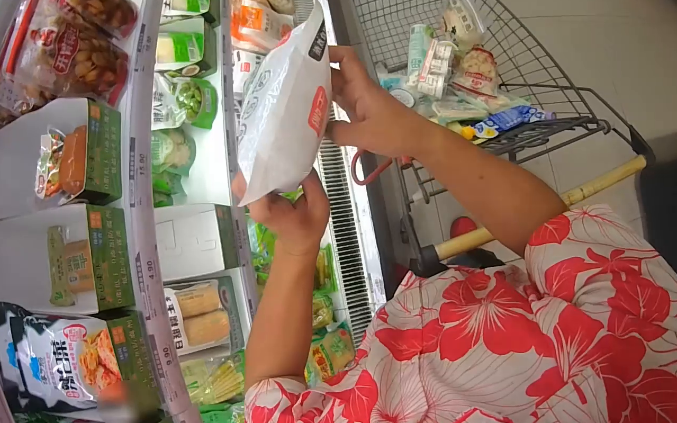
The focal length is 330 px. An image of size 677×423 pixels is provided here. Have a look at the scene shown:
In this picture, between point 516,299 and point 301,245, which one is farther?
point 301,245

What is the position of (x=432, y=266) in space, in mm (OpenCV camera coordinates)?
(140, 83, 470)

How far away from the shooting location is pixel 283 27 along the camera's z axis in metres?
0.985

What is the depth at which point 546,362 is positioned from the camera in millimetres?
173

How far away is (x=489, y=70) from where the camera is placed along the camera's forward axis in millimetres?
829

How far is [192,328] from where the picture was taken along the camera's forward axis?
0.574 meters

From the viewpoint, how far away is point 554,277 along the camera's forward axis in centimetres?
22.8

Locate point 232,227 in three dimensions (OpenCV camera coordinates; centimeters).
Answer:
(-22.2, 3.5, 65.9)

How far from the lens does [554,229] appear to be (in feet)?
0.868

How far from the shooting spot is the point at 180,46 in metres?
0.645

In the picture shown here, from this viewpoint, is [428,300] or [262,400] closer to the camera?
[262,400]

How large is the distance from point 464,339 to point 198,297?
49.5cm

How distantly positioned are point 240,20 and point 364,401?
106.2 cm

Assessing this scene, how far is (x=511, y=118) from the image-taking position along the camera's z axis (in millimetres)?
712

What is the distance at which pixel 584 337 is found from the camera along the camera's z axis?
16.2 cm

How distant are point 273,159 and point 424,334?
0.814 ft

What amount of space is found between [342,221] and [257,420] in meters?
0.750

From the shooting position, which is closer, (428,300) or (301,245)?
(301,245)

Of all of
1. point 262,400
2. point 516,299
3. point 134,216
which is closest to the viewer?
point 516,299

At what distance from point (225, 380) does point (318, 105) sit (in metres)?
0.653

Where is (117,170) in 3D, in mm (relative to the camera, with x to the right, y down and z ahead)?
(-306, -51, 373)

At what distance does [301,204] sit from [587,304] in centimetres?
27.9

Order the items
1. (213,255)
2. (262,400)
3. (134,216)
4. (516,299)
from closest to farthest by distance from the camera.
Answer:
(516,299), (262,400), (134,216), (213,255)
